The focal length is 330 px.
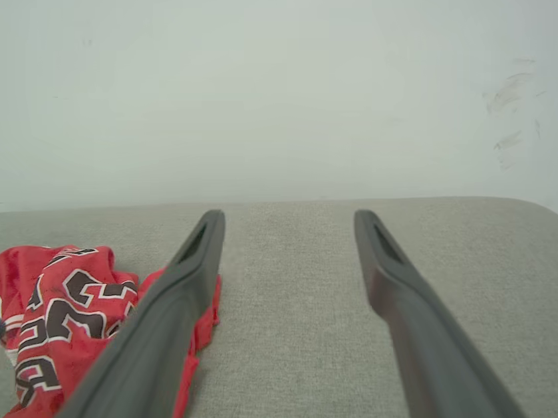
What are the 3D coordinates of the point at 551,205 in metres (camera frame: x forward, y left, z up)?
(0.650, -0.567, 0.007)

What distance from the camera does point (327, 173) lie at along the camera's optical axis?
661mm

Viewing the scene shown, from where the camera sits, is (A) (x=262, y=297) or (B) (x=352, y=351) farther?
(A) (x=262, y=297)

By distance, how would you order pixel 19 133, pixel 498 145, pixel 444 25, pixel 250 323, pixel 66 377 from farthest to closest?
1. pixel 19 133
2. pixel 498 145
3. pixel 444 25
4. pixel 250 323
5. pixel 66 377

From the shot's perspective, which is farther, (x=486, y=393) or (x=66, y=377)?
(x=66, y=377)

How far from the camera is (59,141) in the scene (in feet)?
2.253

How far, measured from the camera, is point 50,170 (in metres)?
0.727

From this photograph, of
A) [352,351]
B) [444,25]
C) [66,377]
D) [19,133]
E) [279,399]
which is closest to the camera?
[66,377]

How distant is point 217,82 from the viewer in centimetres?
59.1

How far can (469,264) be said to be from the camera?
342 mm

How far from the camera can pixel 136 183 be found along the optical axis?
717 mm

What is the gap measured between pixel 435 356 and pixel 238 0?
0.601 meters

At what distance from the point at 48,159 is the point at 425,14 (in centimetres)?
80.2

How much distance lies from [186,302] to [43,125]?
78.2 cm

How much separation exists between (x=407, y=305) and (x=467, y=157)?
2.129ft

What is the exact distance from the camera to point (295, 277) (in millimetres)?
339

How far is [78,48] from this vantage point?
584 mm

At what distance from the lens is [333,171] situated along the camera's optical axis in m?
0.657

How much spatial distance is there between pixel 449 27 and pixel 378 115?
0.579ft

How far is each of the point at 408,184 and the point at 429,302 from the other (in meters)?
0.631

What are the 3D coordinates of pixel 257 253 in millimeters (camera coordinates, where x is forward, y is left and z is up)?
(379, 26, -51)

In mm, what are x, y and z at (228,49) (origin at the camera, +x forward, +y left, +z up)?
(561, 89, 280)

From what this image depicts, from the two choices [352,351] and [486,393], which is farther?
[352,351]
